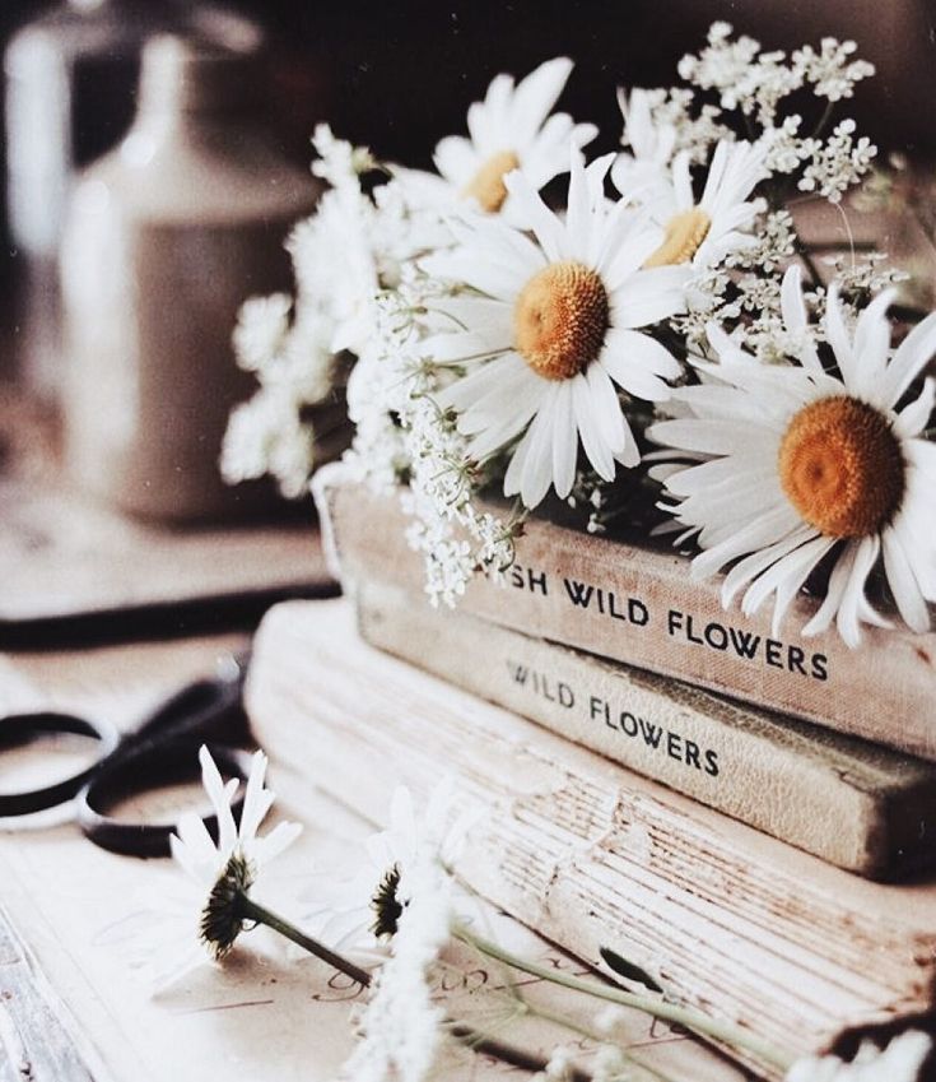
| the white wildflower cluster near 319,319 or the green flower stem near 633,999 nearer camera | The green flower stem. |
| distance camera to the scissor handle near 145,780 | 0.50 metres. |
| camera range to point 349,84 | 0.67 metres. |
